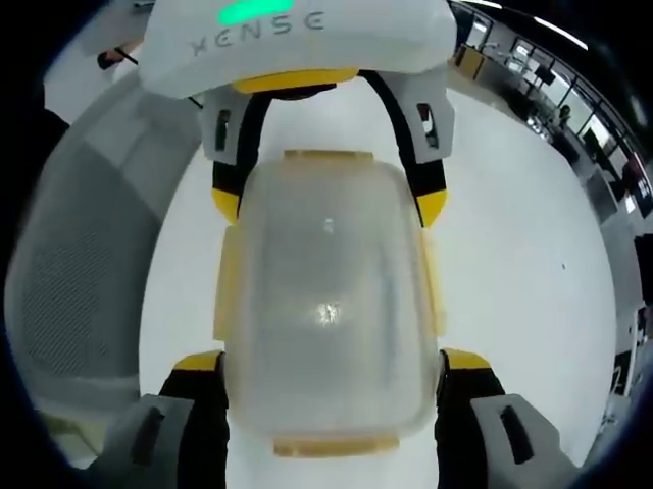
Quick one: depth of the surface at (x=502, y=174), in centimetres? 26.6
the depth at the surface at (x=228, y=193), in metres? 0.123
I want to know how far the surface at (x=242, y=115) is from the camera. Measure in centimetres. 8.4
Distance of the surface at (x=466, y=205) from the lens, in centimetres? 22.8
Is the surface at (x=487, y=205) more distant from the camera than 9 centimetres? yes
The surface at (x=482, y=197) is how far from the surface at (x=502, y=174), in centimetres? 10.9
